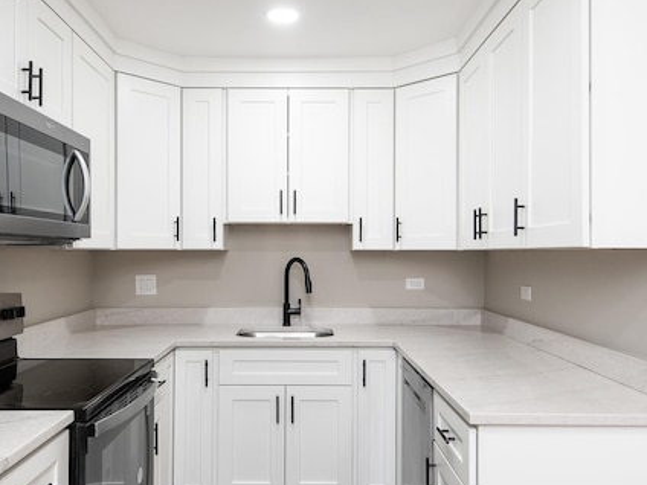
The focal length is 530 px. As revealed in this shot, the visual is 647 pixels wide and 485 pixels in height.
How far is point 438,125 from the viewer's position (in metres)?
2.97

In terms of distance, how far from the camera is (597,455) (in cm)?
146

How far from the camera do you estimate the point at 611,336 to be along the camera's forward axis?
75.2 inches

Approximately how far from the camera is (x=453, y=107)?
290cm

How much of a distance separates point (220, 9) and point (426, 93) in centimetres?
122

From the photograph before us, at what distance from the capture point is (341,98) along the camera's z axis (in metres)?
3.12

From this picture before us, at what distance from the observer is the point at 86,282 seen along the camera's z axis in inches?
126

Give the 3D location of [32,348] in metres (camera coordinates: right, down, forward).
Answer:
(-1.33, 0.49, 2.36)

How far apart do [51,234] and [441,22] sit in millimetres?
2055

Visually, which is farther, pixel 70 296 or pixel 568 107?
pixel 70 296

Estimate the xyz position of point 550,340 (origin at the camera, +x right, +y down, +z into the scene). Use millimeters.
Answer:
(998, 435, 2359)

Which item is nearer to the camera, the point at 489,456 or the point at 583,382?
the point at 489,456

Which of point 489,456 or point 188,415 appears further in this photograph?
point 188,415

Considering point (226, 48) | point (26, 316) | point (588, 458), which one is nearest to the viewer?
point (588, 458)

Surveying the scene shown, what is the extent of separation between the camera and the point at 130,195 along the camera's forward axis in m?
2.83

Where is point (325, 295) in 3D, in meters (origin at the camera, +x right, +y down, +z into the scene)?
(0.01, 0.34, 3.41)

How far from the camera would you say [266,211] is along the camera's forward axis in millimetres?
3100

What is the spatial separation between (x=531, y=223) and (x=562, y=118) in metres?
0.40

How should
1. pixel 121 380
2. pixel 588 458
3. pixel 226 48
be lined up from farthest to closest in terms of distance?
pixel 226 48 > pixel 121 380 > pixel 588 458

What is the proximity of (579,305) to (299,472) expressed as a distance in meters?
1.60

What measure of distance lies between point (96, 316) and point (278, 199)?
139 cm

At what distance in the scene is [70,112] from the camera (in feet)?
7.33

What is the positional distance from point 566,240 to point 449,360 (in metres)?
0.81
